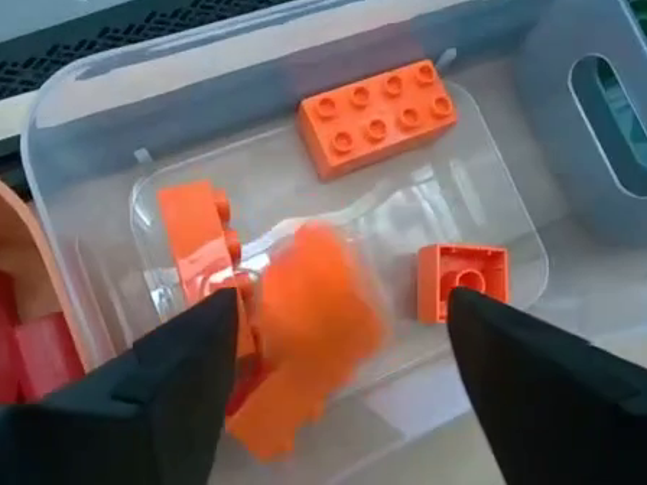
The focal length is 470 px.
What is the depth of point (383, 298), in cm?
21.1
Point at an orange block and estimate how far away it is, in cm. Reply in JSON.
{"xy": [376, 117], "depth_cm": 20.1}
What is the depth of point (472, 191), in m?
0.228
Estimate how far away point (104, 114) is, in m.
0.173
